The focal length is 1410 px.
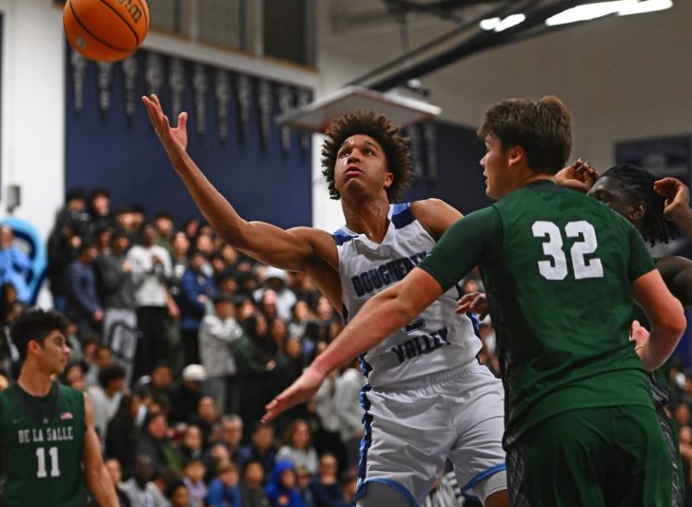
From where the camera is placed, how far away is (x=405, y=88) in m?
26.0

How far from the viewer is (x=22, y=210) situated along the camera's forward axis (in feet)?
65.5

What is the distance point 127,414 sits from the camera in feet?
46.6

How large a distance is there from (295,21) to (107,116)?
193 inches

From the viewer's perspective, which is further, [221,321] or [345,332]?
[221,321]

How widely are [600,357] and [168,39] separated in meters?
19.2

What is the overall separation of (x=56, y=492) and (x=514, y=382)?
3809 millimetres

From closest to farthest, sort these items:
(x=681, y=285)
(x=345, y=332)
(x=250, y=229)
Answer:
(x=345, y=332) < (x=681, y=285) < (x=250, y=229)

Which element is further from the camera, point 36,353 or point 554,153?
point 36,353

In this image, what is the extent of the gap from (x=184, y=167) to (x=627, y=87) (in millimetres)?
26248

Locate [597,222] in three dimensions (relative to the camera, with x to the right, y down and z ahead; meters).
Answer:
(0.78, -0.10, 4.36)

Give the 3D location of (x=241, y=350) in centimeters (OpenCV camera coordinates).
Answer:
(-127, 118, 1707)

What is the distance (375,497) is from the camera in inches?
232

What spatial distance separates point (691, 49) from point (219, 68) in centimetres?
1165

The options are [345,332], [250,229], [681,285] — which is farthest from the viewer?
[250,229]

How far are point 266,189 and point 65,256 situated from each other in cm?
679

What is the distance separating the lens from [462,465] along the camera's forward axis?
19.7 ft

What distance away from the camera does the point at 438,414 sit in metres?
5.95

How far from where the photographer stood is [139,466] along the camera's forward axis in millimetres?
13404

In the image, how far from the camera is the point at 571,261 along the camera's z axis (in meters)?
4.29

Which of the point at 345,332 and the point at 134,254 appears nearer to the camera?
the point at 345,332

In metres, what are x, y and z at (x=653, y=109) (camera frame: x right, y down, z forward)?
(6.72, -3.14, 30.68)

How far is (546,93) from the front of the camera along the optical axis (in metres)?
29.6
